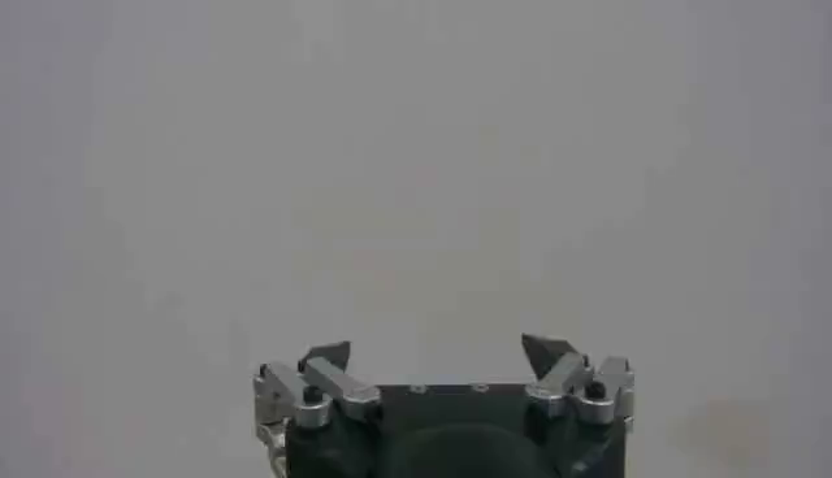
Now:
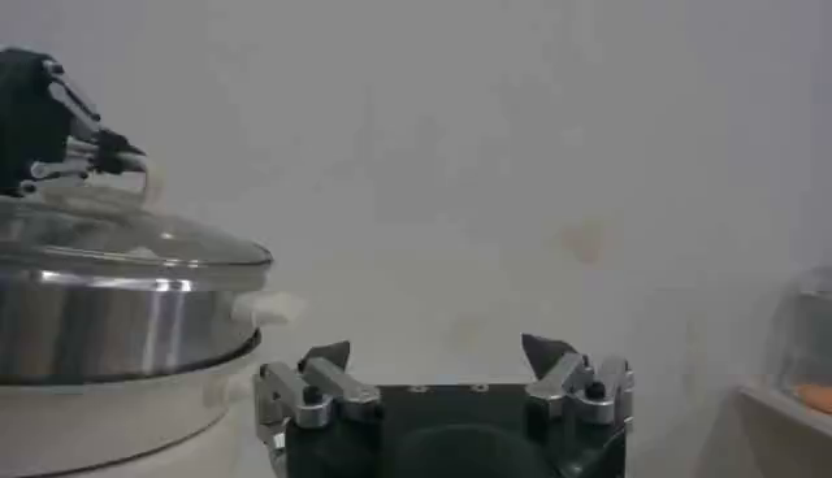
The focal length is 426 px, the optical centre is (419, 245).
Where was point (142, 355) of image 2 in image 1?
out of view
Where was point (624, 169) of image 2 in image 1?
[782, 314]
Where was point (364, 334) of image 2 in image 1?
out of view
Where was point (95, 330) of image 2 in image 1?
out of view
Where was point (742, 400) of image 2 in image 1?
out of view
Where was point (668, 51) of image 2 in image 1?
[809, 131]
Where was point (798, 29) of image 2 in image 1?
out of view
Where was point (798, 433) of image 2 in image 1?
out of view
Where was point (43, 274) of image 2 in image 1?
out of view
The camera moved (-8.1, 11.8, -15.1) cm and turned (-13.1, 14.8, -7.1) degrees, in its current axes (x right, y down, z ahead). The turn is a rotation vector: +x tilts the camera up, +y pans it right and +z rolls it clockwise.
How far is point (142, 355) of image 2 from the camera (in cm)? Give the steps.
Same point in image 1: out of view, so can't triangulate
Estimated depth: about 26.1 cm
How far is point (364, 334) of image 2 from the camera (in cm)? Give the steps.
Same point in image 1: out of view, so can't triangulate
Estimated depth: about 66.7 cm
